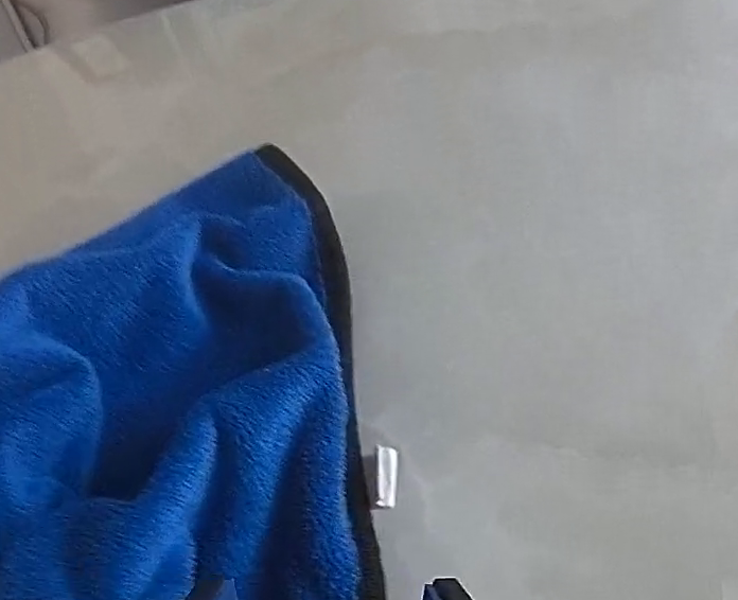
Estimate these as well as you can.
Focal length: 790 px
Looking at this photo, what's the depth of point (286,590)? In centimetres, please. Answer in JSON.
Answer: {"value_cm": 19.2}
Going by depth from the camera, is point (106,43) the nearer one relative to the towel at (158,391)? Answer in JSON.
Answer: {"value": false}
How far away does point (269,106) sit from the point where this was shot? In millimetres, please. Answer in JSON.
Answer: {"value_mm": 424}
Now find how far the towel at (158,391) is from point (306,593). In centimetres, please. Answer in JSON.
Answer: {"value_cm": 9.8}
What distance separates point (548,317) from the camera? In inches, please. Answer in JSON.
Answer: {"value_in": 10.2}
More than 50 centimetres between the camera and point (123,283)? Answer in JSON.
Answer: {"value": false}
